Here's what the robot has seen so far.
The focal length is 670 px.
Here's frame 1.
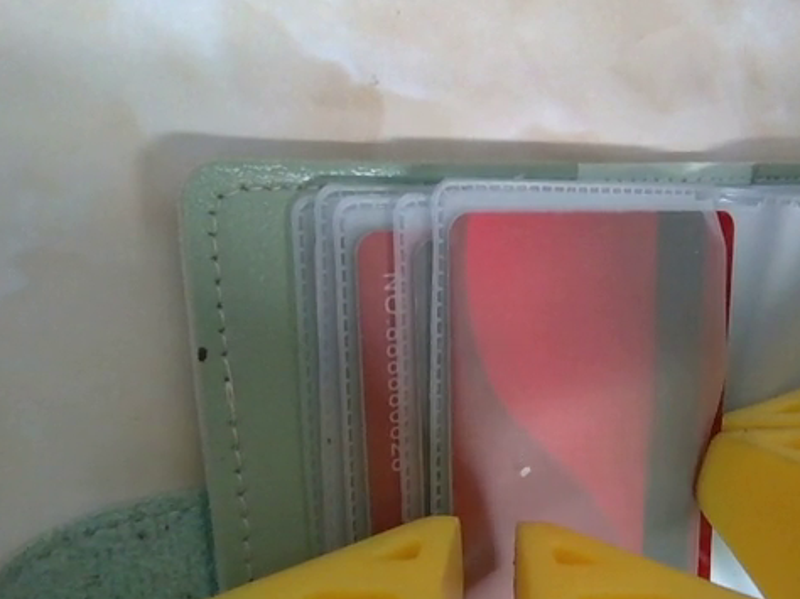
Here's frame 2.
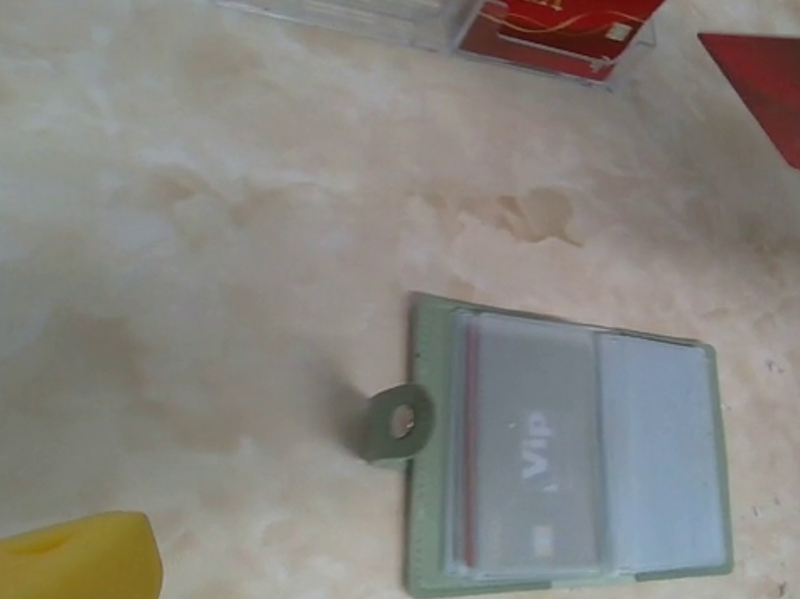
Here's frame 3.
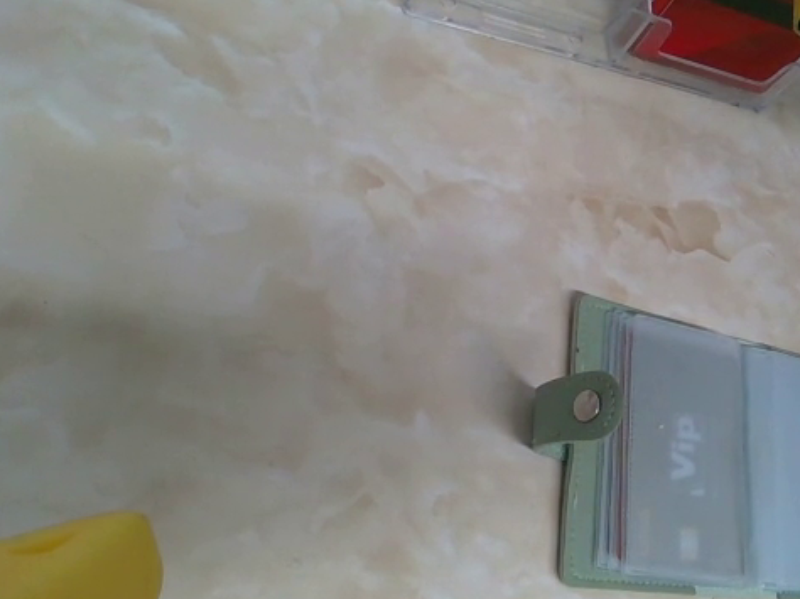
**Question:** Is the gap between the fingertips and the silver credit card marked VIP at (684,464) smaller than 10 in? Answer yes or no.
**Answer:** Yes.

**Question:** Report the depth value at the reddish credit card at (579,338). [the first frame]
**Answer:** 3.9 in.

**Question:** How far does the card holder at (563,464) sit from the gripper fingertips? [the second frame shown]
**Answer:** 6.5 in.

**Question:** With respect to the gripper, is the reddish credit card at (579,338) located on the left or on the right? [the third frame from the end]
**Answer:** Right.

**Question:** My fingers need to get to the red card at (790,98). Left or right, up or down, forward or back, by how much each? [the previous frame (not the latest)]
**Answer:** Right by 3.6 in, up by 1.6 in, forward by 5.5 in.

